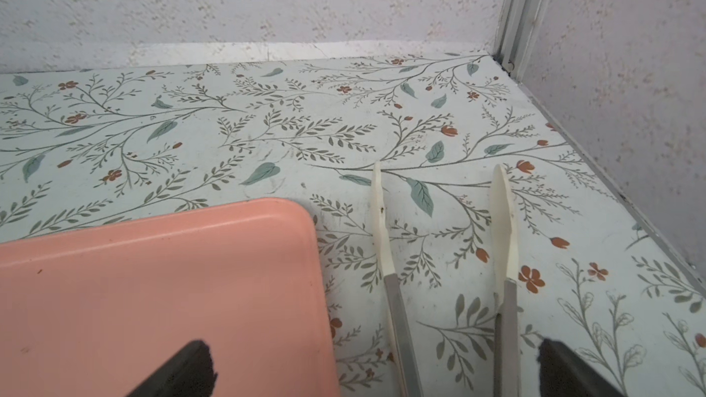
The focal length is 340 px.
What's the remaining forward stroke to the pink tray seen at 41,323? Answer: 0.067 metres
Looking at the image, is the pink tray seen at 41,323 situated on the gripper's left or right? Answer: left
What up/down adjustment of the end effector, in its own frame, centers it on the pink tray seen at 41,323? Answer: down: 0.064 metres
